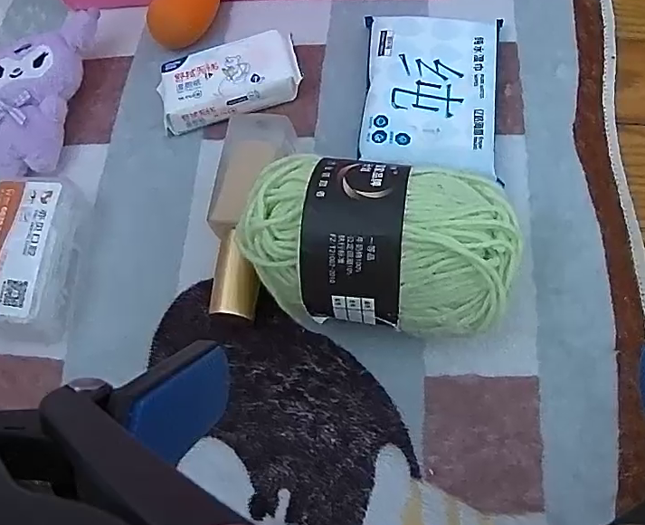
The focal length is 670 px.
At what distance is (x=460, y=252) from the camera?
10.71 inches

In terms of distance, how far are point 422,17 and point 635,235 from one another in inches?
7.68

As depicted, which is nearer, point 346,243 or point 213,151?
point 346,243

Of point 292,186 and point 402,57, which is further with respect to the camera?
point 402,57

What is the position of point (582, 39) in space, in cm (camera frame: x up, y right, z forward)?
(14.1, 16.3, 38.8)

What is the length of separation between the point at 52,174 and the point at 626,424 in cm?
36.8

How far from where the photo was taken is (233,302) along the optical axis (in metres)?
0.335

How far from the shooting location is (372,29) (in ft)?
1.294

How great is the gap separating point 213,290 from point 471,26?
0.218 m

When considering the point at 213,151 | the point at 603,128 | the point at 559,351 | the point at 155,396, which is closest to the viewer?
the point at 155,396

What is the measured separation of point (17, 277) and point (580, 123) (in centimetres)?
33.4

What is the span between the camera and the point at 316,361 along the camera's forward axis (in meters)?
0.342

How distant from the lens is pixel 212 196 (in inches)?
13.98

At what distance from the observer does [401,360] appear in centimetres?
33.5

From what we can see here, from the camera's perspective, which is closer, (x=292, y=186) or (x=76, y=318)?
(x=292, y=186)

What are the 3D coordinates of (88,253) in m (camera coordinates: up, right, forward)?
(0.003, -0.141, 0.386)

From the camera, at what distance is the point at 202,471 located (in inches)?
13.04

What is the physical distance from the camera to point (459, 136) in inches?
13.83

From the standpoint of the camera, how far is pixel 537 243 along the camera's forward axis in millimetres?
346

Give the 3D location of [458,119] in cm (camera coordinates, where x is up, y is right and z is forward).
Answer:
(7.8, 7.3, 35.6)

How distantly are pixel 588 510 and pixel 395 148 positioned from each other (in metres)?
0.209

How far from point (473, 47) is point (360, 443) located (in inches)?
9.20

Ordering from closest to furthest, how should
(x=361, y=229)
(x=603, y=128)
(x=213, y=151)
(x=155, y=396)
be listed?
1. (x=155, y=396)
2. (x=361, y=229)
3. (x=603, y=128)
4. (x=213, y=151)
